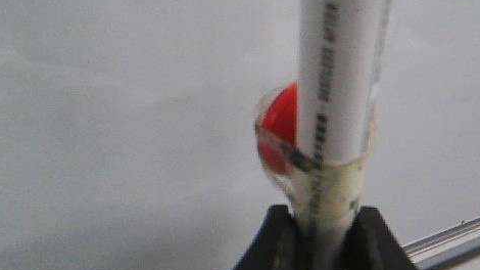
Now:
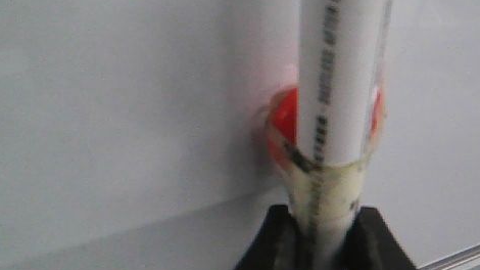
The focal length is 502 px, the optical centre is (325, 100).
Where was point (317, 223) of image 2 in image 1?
moved
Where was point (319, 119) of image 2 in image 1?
moved
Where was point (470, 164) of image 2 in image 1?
[438, 145]
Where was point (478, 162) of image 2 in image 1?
[445, 143]
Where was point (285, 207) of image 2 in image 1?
on the gripper
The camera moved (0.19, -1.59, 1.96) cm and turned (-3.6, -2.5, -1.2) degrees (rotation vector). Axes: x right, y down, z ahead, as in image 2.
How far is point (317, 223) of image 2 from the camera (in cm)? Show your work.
Same point in image 1: it moved, so can't triangulate
Depth by eye ≈ 10.7 cm
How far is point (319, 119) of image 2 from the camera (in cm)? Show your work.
Same point in image 1: it moved, so can't triangulate
Depth by eye ≈ 9.1 cm
